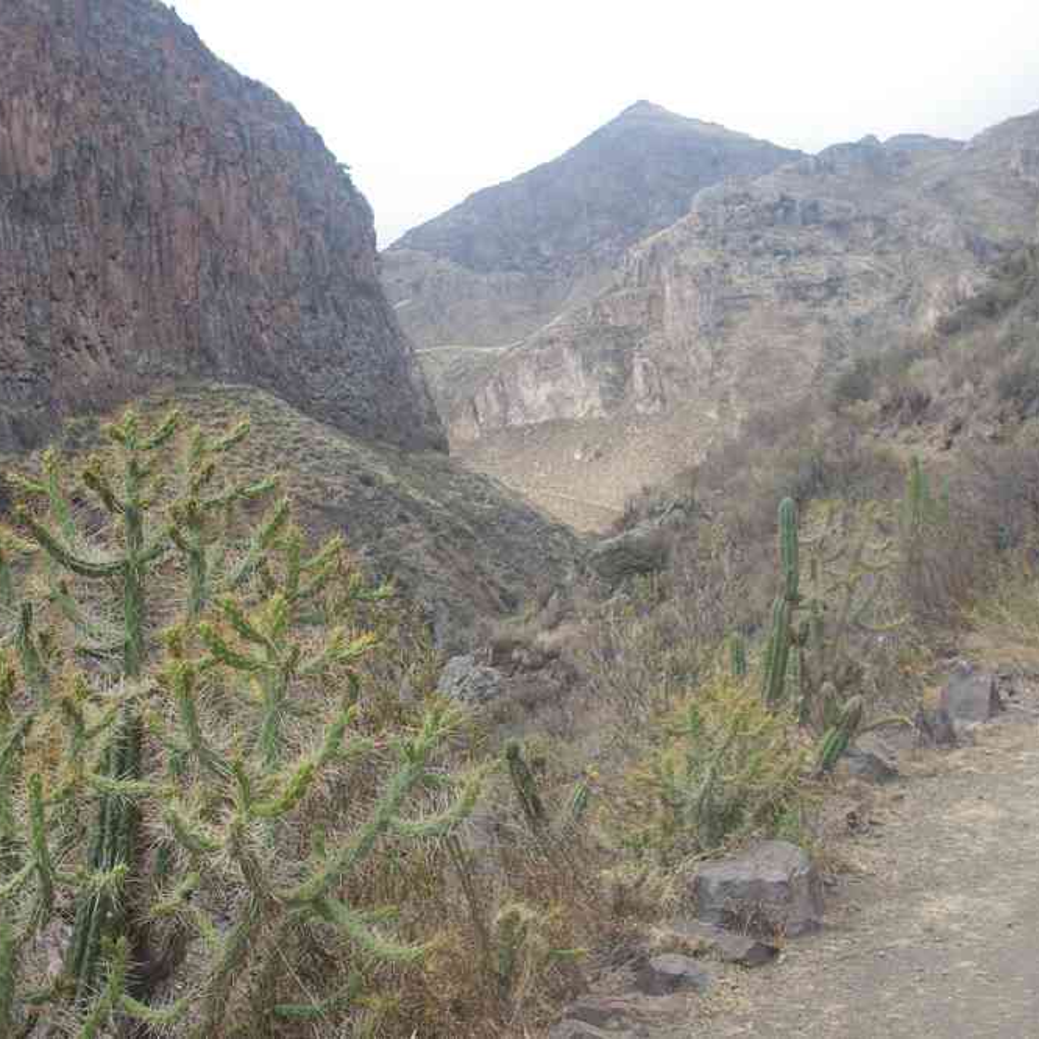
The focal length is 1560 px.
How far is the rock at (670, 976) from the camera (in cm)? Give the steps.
Opposite edges: (635, 978), (706, 972)
True span ≈ 24.3 cm
Span in the image = √((706 − 635)² + (978 − 972)²) = 71 px
Distance from the camera = focal length × true span / span in the image = 1560 × 24.3 / 71 = 533.9 cm
